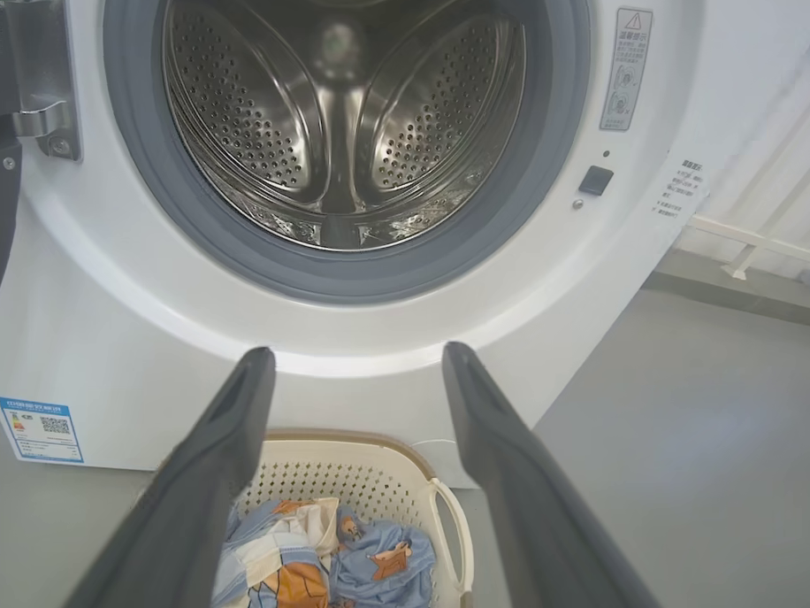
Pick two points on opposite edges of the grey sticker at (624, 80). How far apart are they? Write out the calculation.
Physical size ≈ 7.8 cm
Opposite edges: (616, 131), (636, 9)
Size in the image = √((636 − 616)² + (131 − 9)²) = 124 px
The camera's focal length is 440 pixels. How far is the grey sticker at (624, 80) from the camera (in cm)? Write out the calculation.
Distance = focal length × physical size ÷ size in the image = 440 × 7.8 ÷ 124 = 27.7 cm
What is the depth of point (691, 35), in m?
0.270
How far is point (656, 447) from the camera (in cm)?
75.0
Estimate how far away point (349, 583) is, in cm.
40.1
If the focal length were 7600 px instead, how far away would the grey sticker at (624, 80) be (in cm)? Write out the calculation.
Distance = focal length × physical size ÷ size in the image = 7600 × 7.8 ÷ 124 = 478.1 cm
